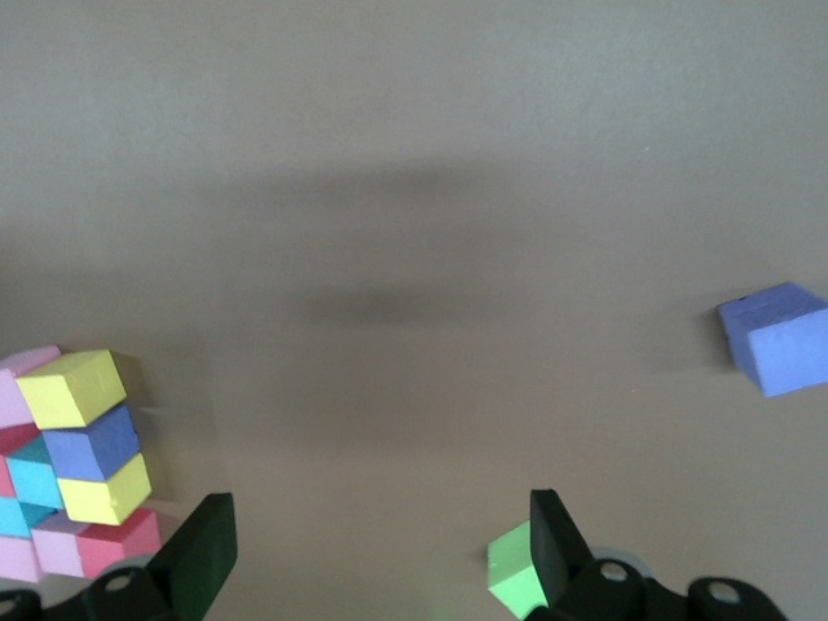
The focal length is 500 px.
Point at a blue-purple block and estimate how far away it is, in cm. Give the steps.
Pixel: (774, 326)
Opposite edges: (767, 288), (798, 389)
Apparent size = √((798 − 767)² + (389 − 288)²) = 106 px
Physical size ≈ 8.2 cm
Depth = focal length × physical size / apparent size = 500 × 8.2 / 106 = 38.7 cm
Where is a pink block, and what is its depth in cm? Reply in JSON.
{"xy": [105, 546], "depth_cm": 57.3}
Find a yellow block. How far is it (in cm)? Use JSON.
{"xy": [73, 388], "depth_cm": 49.7}
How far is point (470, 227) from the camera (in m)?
0.434
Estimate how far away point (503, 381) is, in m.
0.480
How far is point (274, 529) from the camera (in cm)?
60.3
